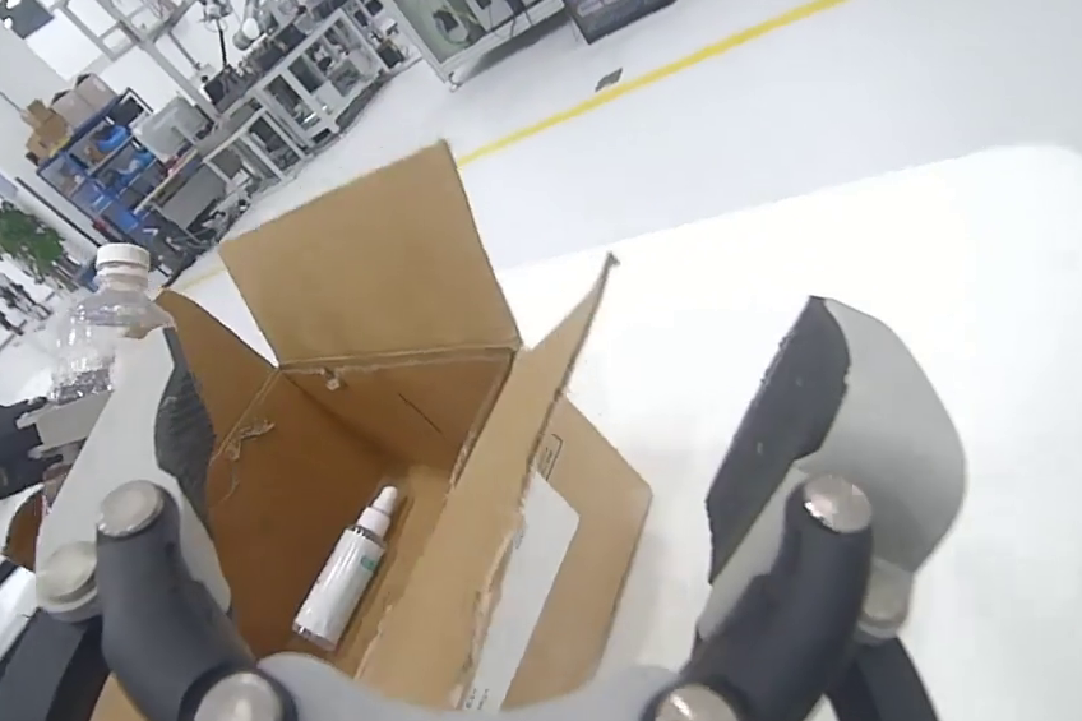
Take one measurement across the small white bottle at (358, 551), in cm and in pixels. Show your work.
Real size ≈ 14.3 cm
Opposite edges: (311, 639), (395, 486)
Apparent size = √((395 − 311)² + (639 − 486)²) = 175 px
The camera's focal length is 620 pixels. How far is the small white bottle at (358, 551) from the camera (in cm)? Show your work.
Distance from the camera = focal length × real size / apparent size = 620 × 14.3 / 175 = 50.7 cm
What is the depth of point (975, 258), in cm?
38.3
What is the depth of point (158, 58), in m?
5.357
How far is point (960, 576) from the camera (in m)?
0.282
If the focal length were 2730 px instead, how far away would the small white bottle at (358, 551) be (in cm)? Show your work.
Distance from the camera = focal length × real size / apparent size = 2730 × 14.3 / 175 = 223.1 cm
